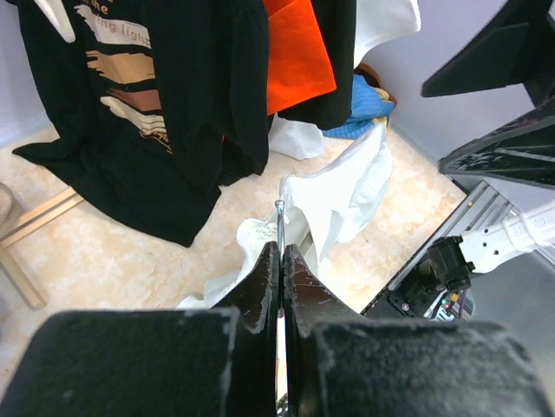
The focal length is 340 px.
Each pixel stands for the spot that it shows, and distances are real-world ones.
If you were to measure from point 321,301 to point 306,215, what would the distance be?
0.125 m

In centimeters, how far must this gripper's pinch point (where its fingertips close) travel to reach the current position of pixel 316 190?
8.0

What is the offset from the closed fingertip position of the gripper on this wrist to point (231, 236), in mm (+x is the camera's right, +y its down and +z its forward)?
(-100, 35, 513)

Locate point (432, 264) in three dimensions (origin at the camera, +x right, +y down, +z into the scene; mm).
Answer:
(259, 96, 582)

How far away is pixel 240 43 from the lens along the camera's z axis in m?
0.351

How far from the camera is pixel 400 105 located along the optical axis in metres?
0.850

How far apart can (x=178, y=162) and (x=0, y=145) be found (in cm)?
40.2

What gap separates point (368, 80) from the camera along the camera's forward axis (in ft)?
2.815

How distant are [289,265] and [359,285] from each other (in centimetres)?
57.8

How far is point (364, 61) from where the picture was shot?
0.856 m

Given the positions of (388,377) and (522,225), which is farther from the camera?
(522,225)

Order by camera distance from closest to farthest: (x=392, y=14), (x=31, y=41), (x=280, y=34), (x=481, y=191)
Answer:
1. (x=280, y=34)
2. (x=392, y=14)
3. (x=31, y=41)
4. (x=481, y=191)

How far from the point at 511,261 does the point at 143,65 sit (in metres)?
0.812

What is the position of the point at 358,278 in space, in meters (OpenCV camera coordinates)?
(0.150, 0.136, 0.665)

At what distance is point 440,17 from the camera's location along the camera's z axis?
2.184 feet

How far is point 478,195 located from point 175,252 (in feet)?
2.267

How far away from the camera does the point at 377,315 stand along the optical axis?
633 mm

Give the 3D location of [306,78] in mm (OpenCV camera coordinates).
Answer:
(33, -174, 453)

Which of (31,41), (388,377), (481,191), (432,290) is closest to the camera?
(388,377)

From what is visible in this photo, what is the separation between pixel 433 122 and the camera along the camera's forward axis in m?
0.804

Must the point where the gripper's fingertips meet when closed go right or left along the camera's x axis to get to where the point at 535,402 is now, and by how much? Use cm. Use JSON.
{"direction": "right", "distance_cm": 2.1}

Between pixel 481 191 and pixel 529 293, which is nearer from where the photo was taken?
pixel 529 293

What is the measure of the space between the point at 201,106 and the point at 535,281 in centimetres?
76.5

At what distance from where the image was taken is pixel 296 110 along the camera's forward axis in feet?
1.882

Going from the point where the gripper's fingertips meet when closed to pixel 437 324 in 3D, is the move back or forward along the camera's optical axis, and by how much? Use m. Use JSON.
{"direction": "back", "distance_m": 0.116}

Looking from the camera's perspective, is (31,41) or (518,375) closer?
(518,375)

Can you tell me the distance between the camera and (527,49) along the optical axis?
0.250 meters
